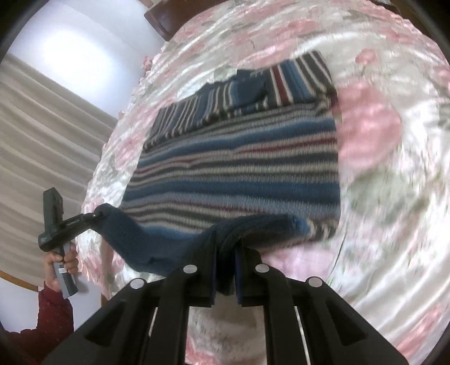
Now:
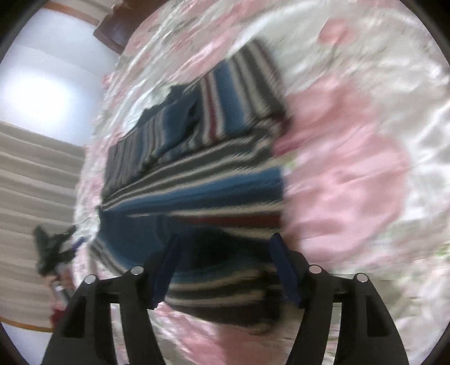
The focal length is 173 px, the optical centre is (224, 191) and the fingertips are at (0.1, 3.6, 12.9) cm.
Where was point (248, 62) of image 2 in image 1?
[308, 63]
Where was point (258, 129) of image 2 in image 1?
[319, 98]
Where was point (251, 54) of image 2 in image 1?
[312, 59]
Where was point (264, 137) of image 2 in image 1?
[324, 103]
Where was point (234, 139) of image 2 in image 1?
[301, 103]
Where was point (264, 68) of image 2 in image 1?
[321, 68]
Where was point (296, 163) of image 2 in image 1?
[341, 118]
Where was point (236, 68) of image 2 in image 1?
[299, 65]
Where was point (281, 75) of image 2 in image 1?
[331, 76]
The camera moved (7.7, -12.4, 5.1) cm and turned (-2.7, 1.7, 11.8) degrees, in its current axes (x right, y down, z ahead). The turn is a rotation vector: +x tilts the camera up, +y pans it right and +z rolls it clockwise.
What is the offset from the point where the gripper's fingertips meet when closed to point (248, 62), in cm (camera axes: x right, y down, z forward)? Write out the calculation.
Match in image 1: (308, 63)
Lens distortion: too large to triangulate
Depth by eye ≈ 18.9 cm
Right of the camera ≈ 3.4 cm
Down from the camera ≈ -18.0 cm
Offset = (right, down, depth) - fingertips = (3.4, -18.0, 18.9) - (0.1, 3.6, 12.9) = (3.3, -21.6, 6.0) cm
Between the fingers? no
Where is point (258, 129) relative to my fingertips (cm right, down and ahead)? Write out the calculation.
Match in image 1: (319, 98)
Lens distortion: too large to triangulate
Depth by eye ≈ 16.1 cm
Right of the camera ≈ 3.3 cm
Down from the camera ≈ -6.2 cm
Offset = (right, down, depth) - fingertips = (3.3, -6.2, 16.1) - (0.1, 3.6, 12.9) = (3.2, -9.8, 3.2) cm
Between the fingers? no
